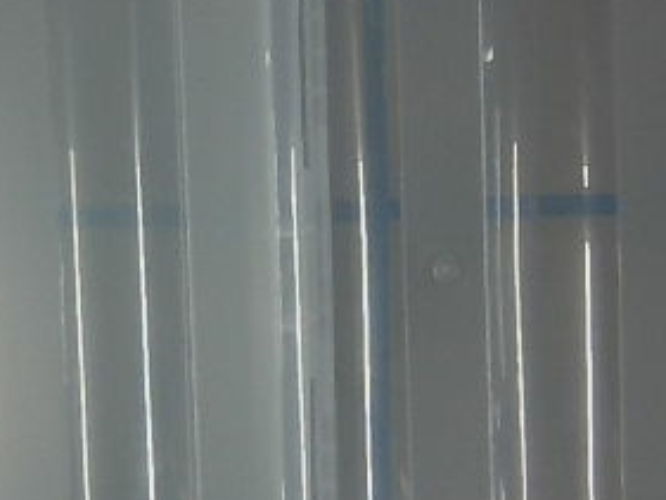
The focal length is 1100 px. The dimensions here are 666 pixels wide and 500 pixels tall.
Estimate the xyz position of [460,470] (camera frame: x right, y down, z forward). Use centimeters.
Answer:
(3.8, 6.5, 33.2)

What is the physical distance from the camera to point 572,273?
0.324 meters

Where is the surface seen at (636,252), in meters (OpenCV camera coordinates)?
(0.088, 0.000, 0.324)

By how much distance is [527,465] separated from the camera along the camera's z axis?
1.093 feet

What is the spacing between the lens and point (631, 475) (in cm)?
33.5

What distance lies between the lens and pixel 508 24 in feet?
1.025

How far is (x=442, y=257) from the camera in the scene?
0.322 metres

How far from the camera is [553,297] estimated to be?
32.5 centimetres

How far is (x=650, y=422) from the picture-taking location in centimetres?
33.2

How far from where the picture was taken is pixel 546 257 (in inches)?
12.72

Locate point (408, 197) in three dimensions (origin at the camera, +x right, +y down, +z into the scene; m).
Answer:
(0.022, -0.015, 0.320)

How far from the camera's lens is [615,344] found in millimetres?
328
